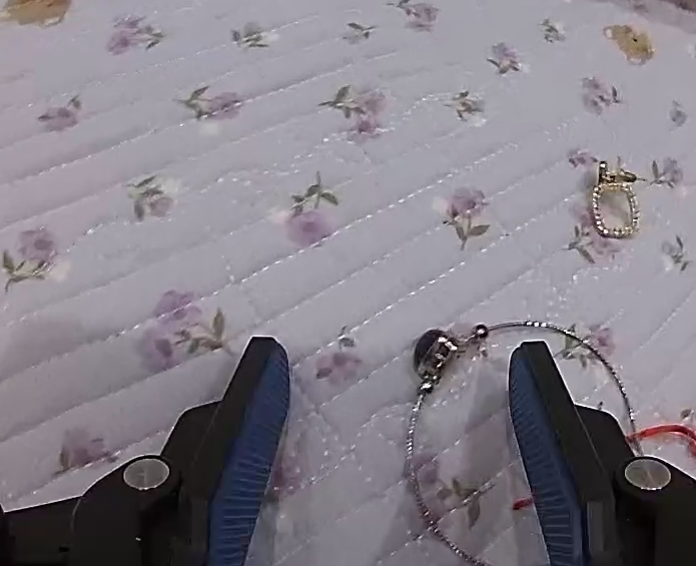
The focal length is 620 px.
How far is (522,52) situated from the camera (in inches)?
7.61

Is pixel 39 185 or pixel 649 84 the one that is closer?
pixel 39 185

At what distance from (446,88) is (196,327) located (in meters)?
0.102

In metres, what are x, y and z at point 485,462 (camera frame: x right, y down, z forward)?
(0.028, 0.038, 0.124)

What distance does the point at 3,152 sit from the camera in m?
0.133

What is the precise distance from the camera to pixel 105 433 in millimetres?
111

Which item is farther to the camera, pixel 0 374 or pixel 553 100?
pixel 553 100

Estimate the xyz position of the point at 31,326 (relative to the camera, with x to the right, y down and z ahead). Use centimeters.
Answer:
(-6.6, 1.1, 11.7)

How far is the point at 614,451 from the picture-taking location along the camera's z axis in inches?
3.34

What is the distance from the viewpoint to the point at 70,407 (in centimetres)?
11.2

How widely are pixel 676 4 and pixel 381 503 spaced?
250mm

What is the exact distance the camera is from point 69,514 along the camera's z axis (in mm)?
75

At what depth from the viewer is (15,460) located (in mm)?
104

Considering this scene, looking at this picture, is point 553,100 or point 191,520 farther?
point 553,100

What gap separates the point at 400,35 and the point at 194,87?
0.224 feet

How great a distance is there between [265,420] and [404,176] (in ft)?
0.254

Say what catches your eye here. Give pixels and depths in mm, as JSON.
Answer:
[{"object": "gold earring", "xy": [614, 201], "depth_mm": 167}, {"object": "dark bead", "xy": [432, 353], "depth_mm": 134}]

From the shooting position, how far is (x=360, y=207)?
0.148 m
